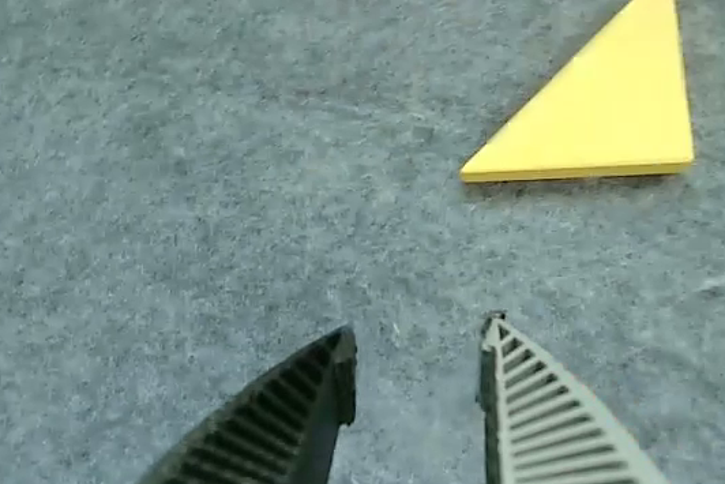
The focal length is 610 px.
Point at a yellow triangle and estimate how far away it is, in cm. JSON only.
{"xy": [603, 105], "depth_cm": 18.8}
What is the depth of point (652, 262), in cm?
17.9
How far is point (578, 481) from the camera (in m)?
0.08
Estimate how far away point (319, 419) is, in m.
0.11
